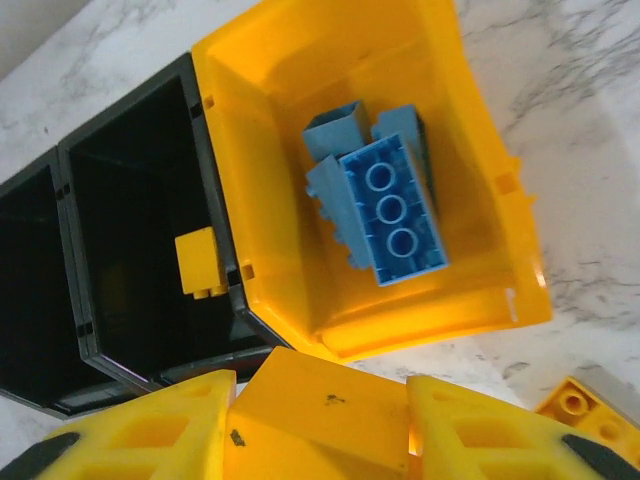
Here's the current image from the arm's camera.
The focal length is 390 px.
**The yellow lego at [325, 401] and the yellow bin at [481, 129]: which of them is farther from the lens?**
yellow bin

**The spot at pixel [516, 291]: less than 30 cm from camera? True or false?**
True

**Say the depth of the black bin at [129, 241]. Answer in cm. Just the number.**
26.6

